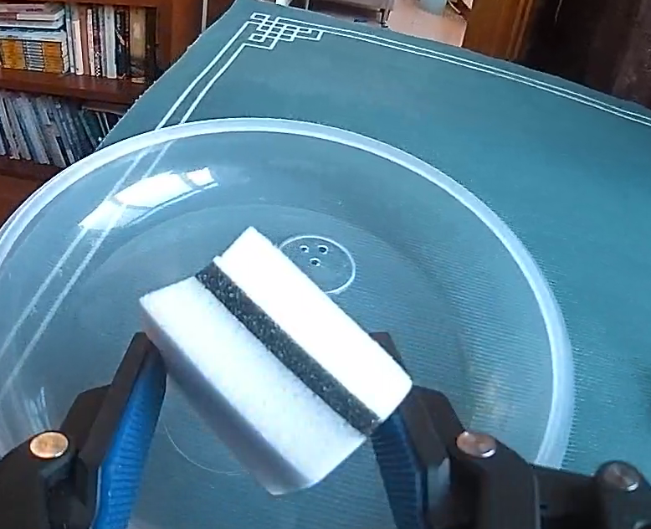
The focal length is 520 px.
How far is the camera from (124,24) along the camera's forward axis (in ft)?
3.458

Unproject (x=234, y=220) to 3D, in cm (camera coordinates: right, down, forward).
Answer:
(-4.3, -2.1, 24.3)

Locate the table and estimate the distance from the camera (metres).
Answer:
(560, 178), 0.339 metres

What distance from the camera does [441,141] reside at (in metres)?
0.344

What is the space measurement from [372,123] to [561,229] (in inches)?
5.70

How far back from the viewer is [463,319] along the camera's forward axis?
0.738 feet

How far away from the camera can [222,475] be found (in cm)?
15.9

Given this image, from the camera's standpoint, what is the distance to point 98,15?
1039mm

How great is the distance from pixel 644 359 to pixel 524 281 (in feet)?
0.323

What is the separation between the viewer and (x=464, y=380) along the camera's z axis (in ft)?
0.665

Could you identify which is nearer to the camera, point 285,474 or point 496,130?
point 285,474

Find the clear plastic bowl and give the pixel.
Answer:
[33, 314]

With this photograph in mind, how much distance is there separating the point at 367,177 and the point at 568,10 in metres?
0.862

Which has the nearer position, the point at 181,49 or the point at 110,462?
the point at 110,462

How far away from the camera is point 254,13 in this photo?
46.4 centimetres

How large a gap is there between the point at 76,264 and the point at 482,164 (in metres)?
0.257

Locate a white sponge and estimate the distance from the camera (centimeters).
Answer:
(278, 369), 8.5 centimeters

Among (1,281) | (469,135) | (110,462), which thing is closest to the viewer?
(110,462)

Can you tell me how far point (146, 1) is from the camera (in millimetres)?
980

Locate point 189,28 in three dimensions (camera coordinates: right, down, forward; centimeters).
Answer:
(-31.6, -56.3, 110.6)
